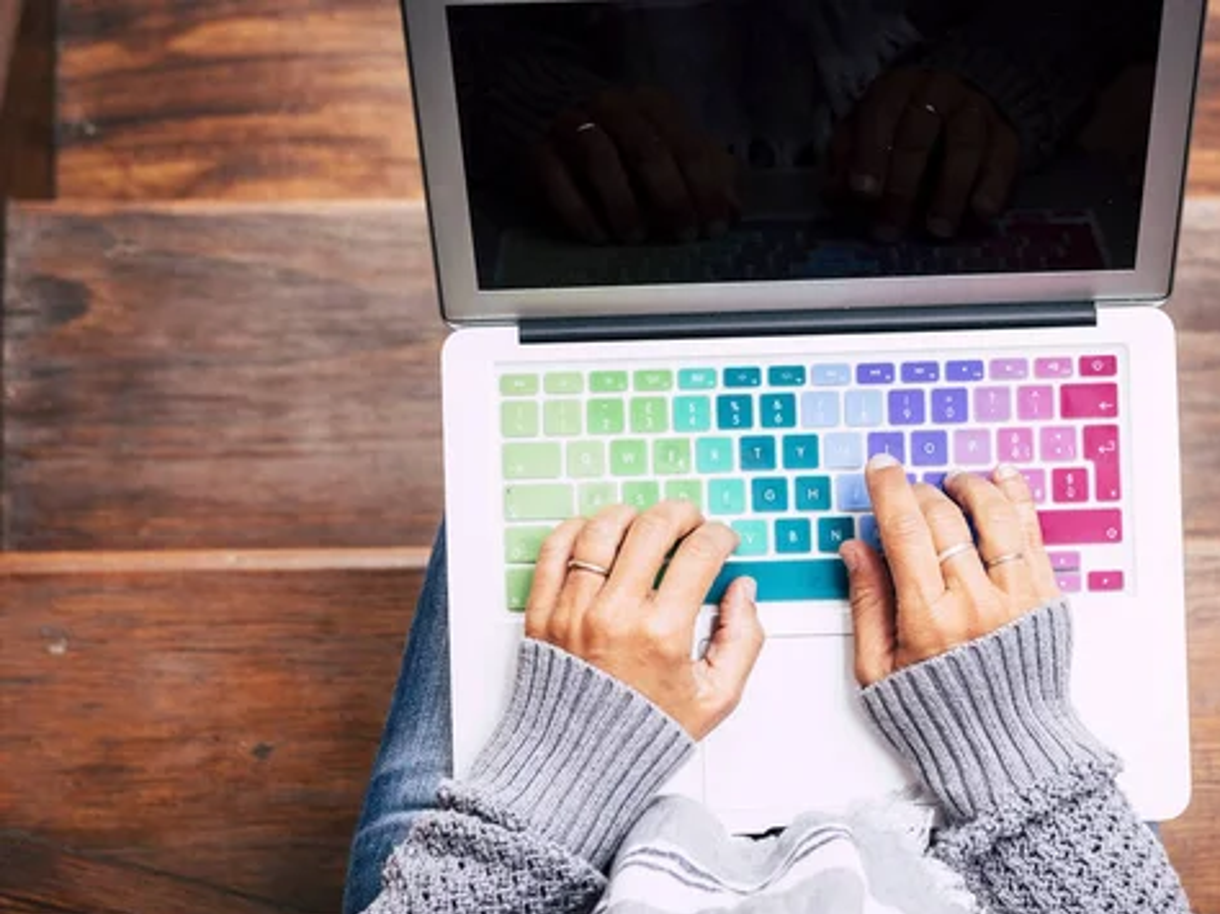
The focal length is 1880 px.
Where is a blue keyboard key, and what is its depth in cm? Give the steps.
Location: (786, 580)
Opposite edges: (714, 580), (845, 578)
Size in pixels = √((845 − 714)² + (580 − 578)²) = 131 px
Physical size ≈ 5.8 cm
Depth = focal length × physical size / size in pixels = 1880 × 5.8 / 131 = 83.2 cm
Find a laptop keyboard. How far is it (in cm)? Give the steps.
Location: (814, 454)
Opposite edges: (505, 454), (1123, 449)
Size in pixels = √((1123 − 505)² + (454 − 449)²) = 618 px
Physical size ≈ 27.3 cm
Depth = focal length × physical size / size in pixels = 1880 × 27.3 / 618 = 83.0 cm
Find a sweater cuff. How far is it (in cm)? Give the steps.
Location: (989, 714)
Opposite edges: (896, 750), (1069, 678)
Size in pixels = √((1069 − 896)² + (750 − 678)²) = 187 px
Physical size ≈ 8.0 cm
Depth = focal length × physical size / size in pixels = 1880 × 8.0 / 187 = 80.4 cm
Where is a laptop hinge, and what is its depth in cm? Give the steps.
Location: (809, 323)
Opposite edges: (521, 333), (1092, 312)
Size in pixels = √((1092 − 521)² + (333 − 312)²) = 571 px
Physical size ≈ 25.3 cm
Depth = focal length × physical size / size in pixels = 1880 × 25.3 / 571 = 83.3 cm
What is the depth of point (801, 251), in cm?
81.7
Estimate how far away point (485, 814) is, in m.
0.792
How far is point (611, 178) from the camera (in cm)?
80.2
